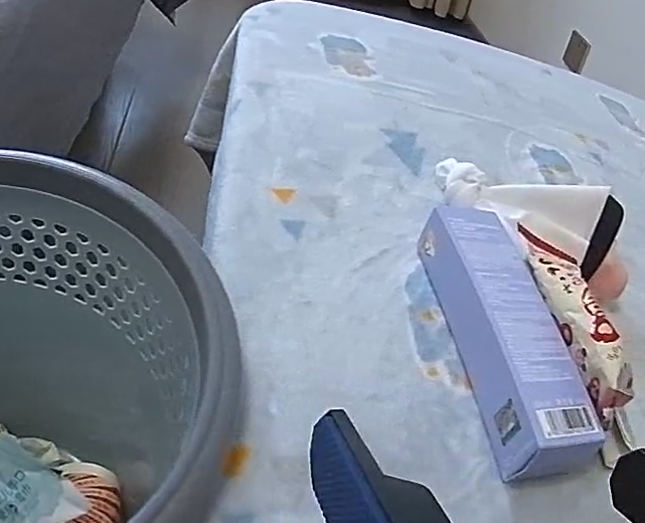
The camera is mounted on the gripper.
Which one is deeper in the image, pixel [328, 138] or pixel [413, 422]? pixel [328, 138]
what depth is pixel [589, 394] at
Measure in cm. Round it. Spell it out. twenty-seven centimetres
distance camera pixel [230, 388]
Measure in cm. Round it. Spell it out. twenty-three centimetres
Now determine: pixel [411, 185] or pixel [293, 50], which is farther from the camera? pixel [293, 50]
How far would I have to move to get from pixel [413, 422] to pixel [230, 388] in a straight line? Measure in cm. Round it. Spell it out. nine centimetres
Looking at this photo, what's the depth of pixel [253, 75]? Measure in cm. Round it. Spell it out. forty-six centimetres
